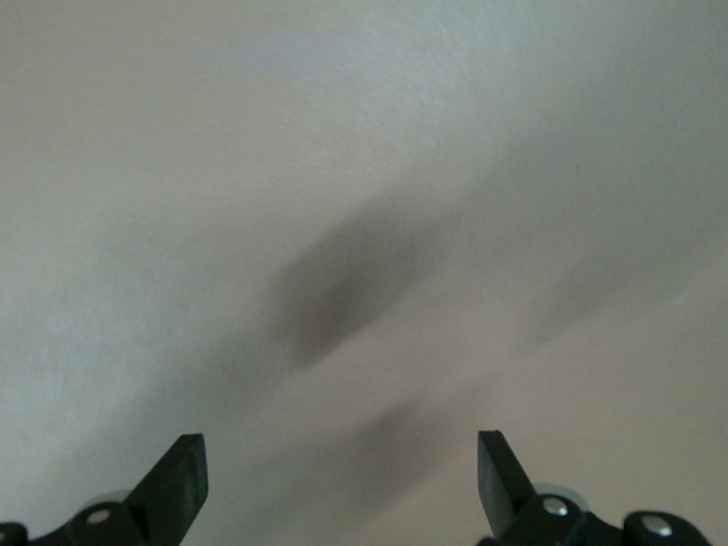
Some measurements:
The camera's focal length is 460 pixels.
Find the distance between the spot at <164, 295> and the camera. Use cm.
19.1
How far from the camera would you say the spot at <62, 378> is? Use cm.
19.8
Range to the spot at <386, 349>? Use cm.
20.1
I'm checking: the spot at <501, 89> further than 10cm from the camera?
Yep.
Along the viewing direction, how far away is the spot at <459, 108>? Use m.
0.180
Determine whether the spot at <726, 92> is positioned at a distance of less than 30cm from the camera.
Yep.
